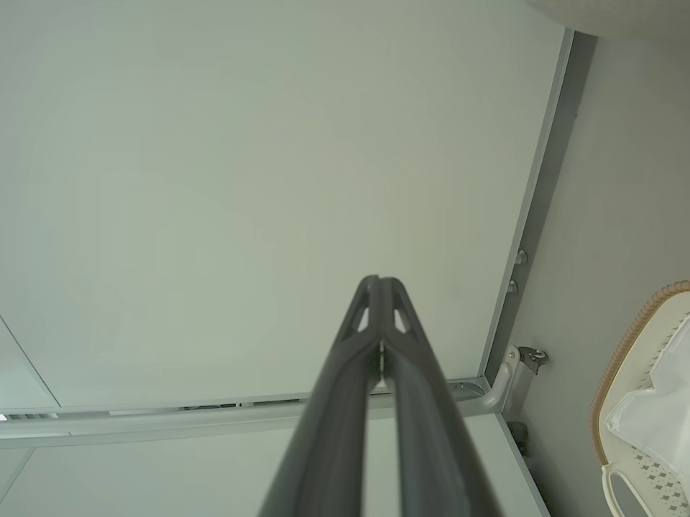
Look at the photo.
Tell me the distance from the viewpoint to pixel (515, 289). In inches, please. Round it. about 38 in
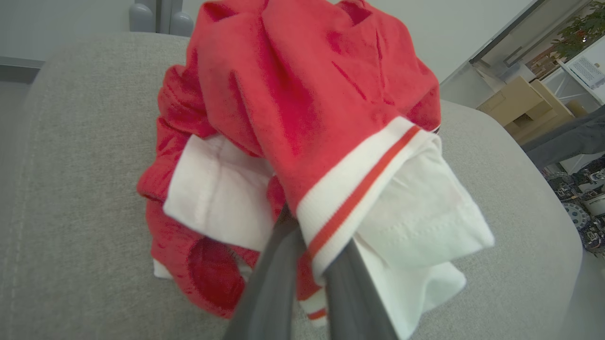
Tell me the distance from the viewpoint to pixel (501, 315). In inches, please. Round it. about 9 in
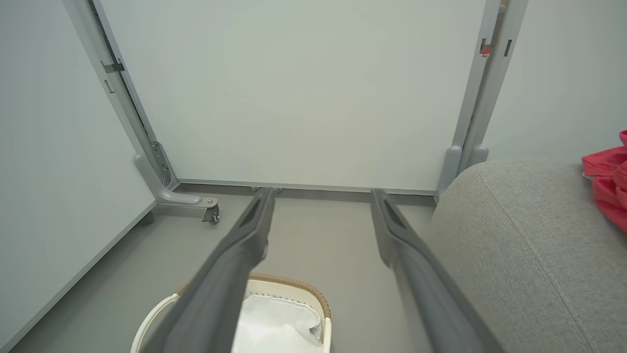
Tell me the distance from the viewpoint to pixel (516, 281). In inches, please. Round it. about 11 in
